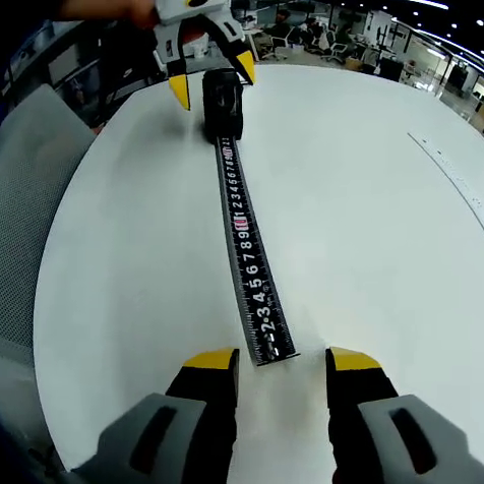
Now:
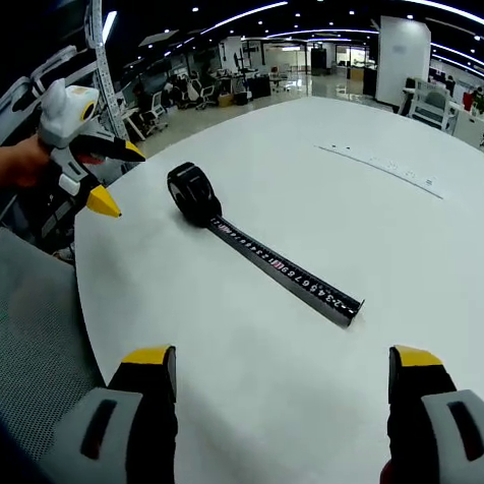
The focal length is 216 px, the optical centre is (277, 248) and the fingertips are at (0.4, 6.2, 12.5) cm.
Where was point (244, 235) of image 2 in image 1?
[240, 170]
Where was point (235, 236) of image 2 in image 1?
[229, 166]
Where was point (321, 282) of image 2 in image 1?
[271, 283]
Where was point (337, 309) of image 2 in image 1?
[259, 336]
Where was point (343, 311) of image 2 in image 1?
[264, 346]
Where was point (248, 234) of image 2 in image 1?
[245, 173]
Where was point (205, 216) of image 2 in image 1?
[219, 132]
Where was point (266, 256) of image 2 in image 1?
[239, 206]
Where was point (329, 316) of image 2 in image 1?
[247, 339]
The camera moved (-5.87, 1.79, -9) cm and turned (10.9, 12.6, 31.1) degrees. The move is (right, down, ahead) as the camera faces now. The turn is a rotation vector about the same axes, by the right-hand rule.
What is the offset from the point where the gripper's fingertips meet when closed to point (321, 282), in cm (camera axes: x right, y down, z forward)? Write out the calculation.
In image 1: (271, 283)
Lens distortion: small
Without the rotation = (271, 283) rotated by (-10.9, -12.6, -31.1) degrees = (255, 337)
Disparity in x = 255 - 321 = -66 px
Pixels from centre = 255 - 277 = -22 px
Depth = (focal length × move right - pixels from centre × move ahead) / disparity = (216 × (-5.87) - (-22) × (-9)) / (-66) = (-1267.92 - 198) / (-66) = -1465.92 / (-66) = 22.2 cm
Right of the camera ≈ 4.7 cm
Down from the camera ≈ 3.5 cm
From the fingertips = (right, down, depth) - fingertips = (4.7, 3.5, 22.2) - (0.4, 6.2, 12.5) = (4.3, -2.7, 9.7) cm
Is that point where the fingertips would close? no
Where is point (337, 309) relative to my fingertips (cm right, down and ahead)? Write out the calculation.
In image 1: (259, 336)
Lens distortion: small
Without the rotation = (259, 336) rotated by (-10.9, -12.6, -31.1) degrees = (275, 399)
Disparity in y = 399 - 309 = 90 px
Pixels from centre = 399 - 248 = 151 px
Depth = (focal length × move down - pixels from centre × move ahead) / disparity = (216 × 1.79 - 151 × (-9)) / 90 = (386.64 - (-1359)) / 90 = 1745.64 / 90 = 19.4 cm
Right of the camera ≈ 5.7 cm
Down from the camera ≈ 5.7 cm
From the fingertips = (right, down, depth) - fingertips = (5.7, 5.7, 19.4) - (0.4, 6.2, 12.5) = (5.3, -0.5, 6.9) cm
Is that point where the fingertips would close? no
